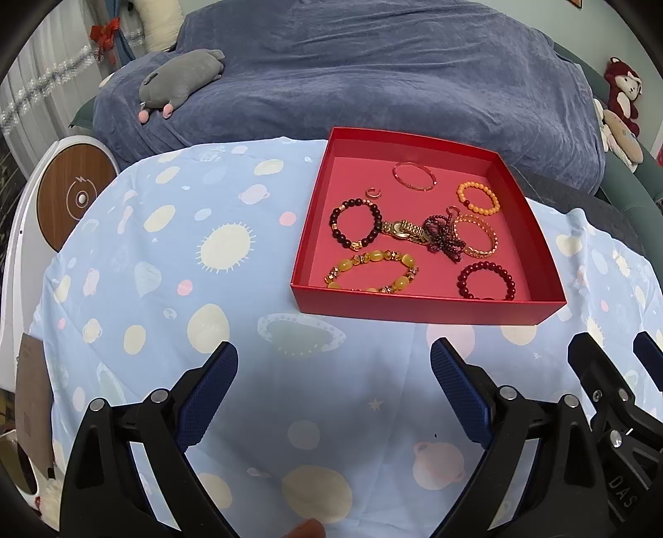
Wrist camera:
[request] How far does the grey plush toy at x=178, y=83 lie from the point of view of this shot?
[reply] 65.1 cm.
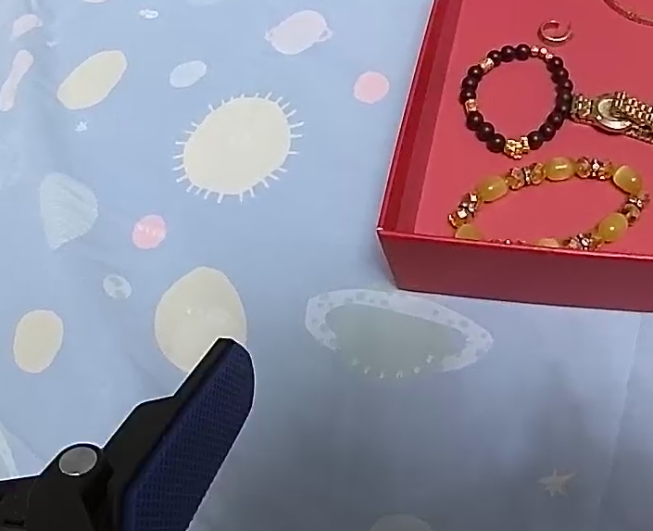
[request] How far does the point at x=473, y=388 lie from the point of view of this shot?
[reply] 20.5 cm.
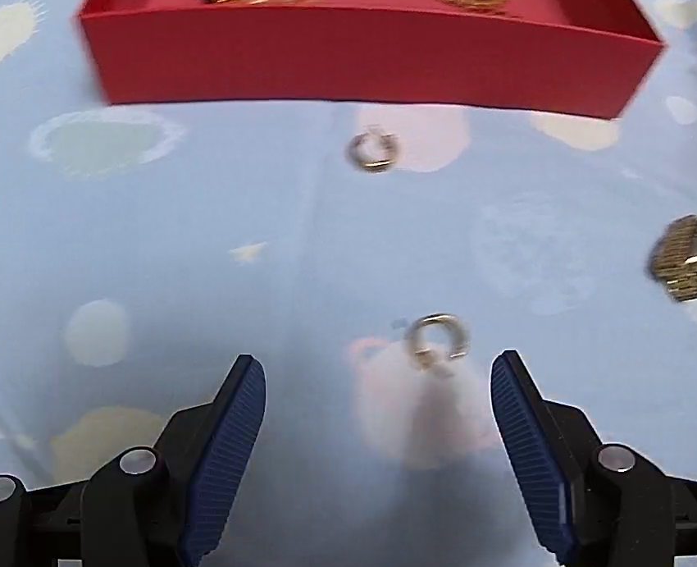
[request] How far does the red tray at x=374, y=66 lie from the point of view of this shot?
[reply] 18.1 cm.
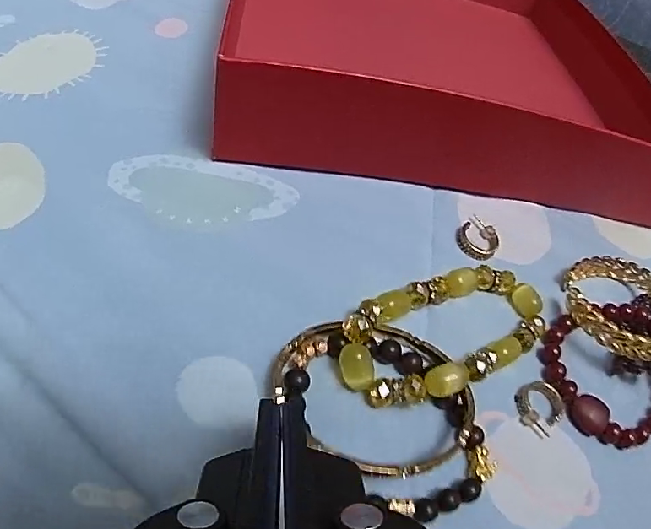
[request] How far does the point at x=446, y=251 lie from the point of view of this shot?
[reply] 19.9 cm.
